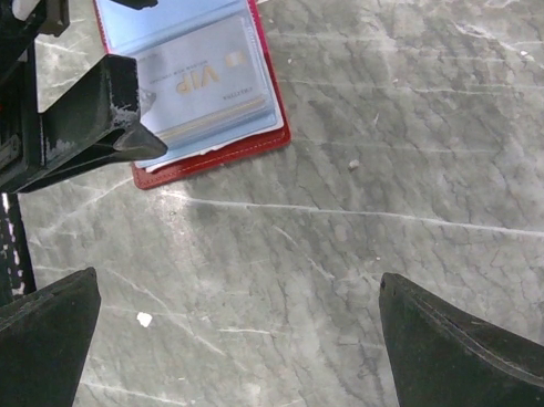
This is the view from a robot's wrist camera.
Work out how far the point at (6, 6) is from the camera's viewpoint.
0.138 m.

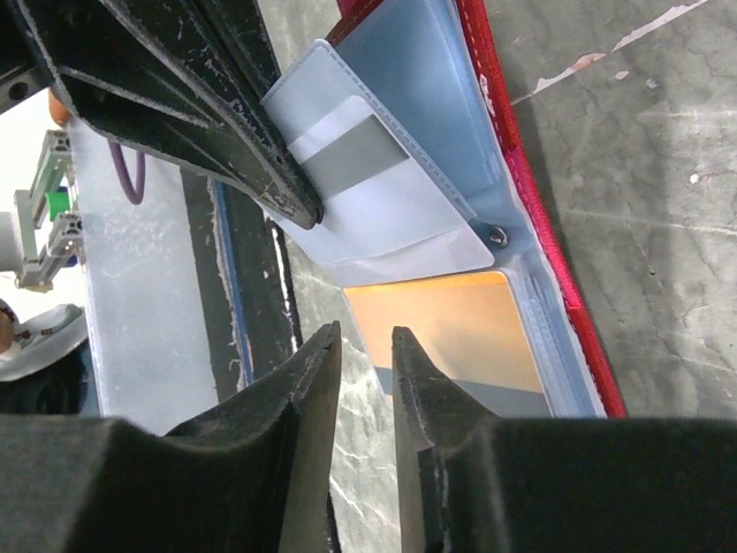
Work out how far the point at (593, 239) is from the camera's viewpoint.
0.150 m.

